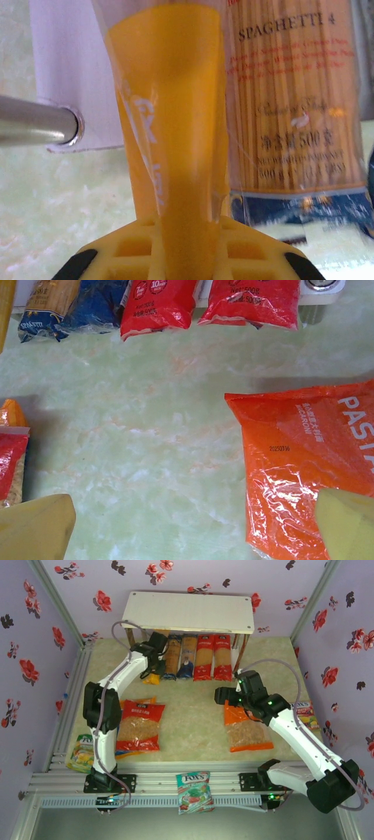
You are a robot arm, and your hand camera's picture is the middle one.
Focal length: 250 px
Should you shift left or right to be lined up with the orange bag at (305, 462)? right
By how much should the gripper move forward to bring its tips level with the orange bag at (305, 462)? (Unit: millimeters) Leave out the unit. 95
